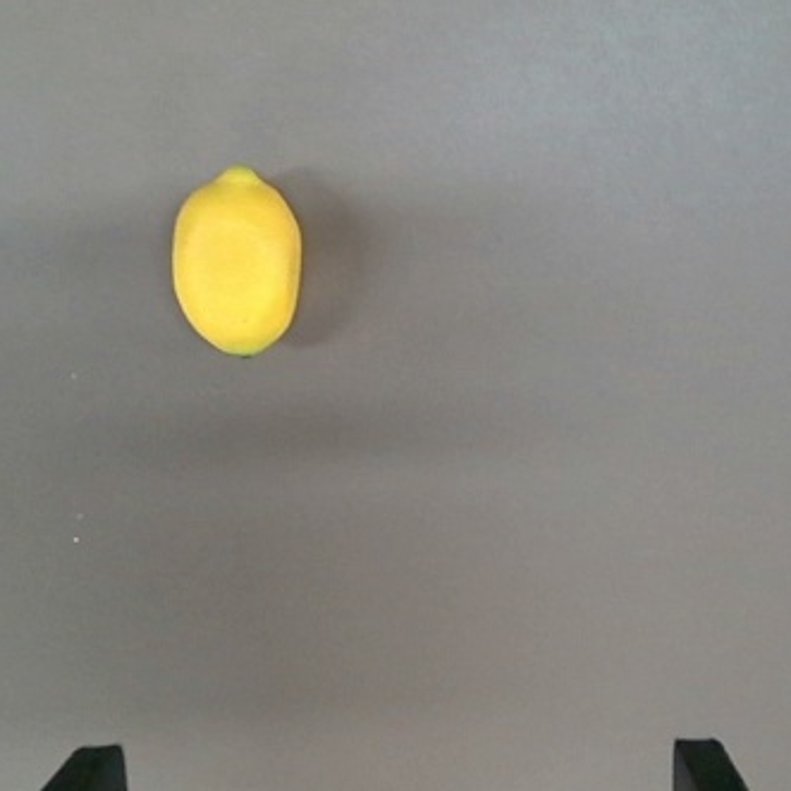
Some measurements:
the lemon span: 8.9 centimetres
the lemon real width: 5.9 centimetres
